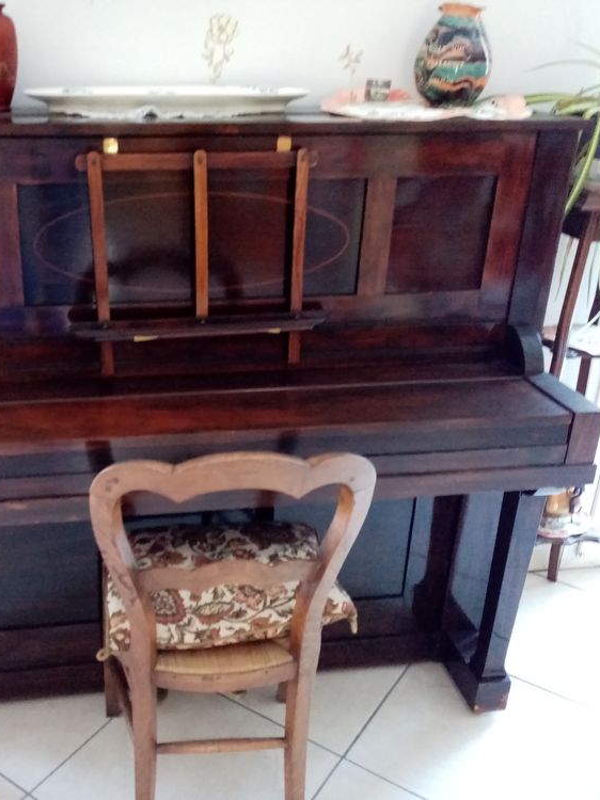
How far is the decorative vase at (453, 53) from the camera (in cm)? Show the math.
Edge pixels: (453, 1), (453, 106)
Actual size ≈ 21.1 cm
Size in the image = 106 − 1 = 105 px
Focal length ≈ 800 px
Distance from the camera = focal length × actual size / size in the image = 800 × 21.1 / 105 = 160.8 cm
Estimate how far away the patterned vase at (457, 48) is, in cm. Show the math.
Edge pixels: (452, 1), (452, 106)
Actual size ≈ 21.1 cm
Size in the image = 106 − 1 = 105 px
Distance from the camera = focal length × actual size / size in the image = 800 × 21.1 / 105 = 160.8 cm
